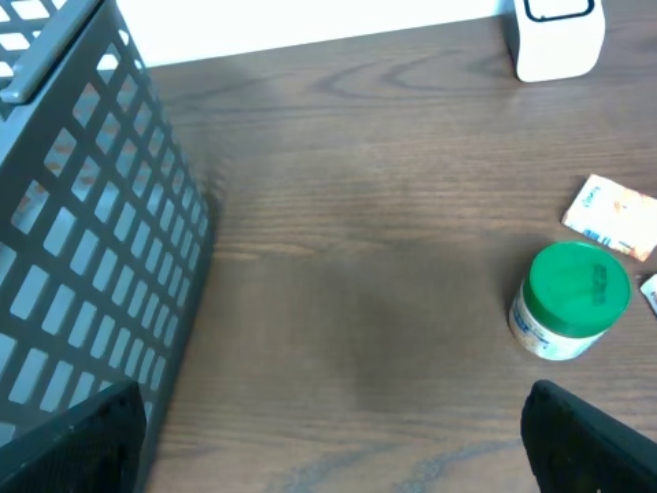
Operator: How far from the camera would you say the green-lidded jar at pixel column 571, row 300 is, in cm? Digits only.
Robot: 30.4
